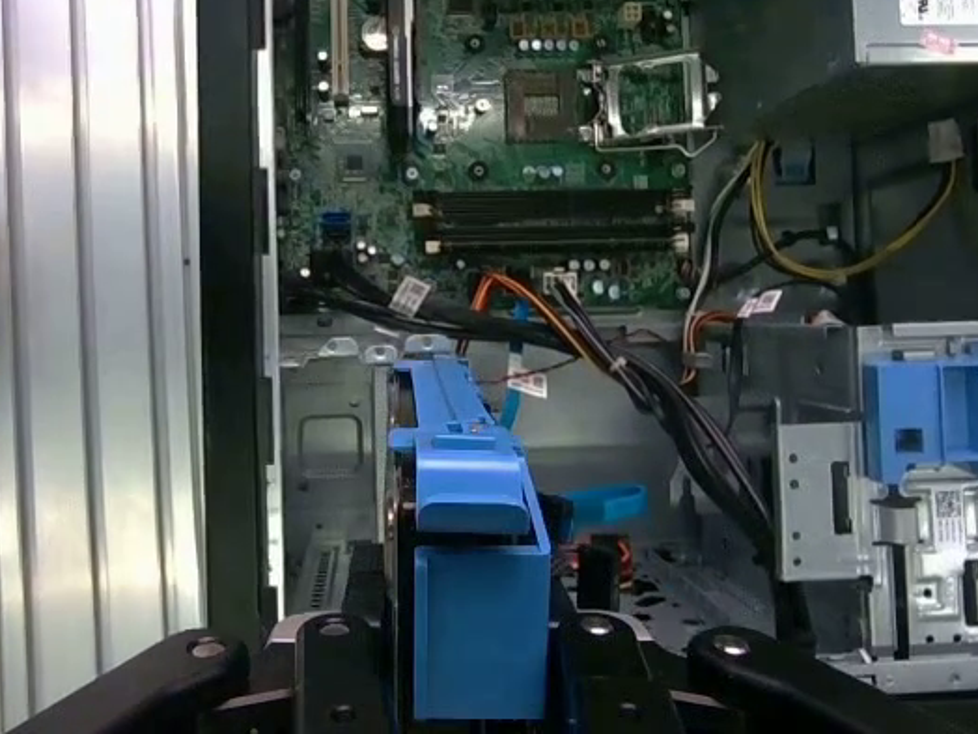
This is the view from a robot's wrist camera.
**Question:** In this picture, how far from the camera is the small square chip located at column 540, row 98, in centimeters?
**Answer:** 43.1 centimeters

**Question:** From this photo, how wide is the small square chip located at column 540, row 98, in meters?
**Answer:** 0.042 meters

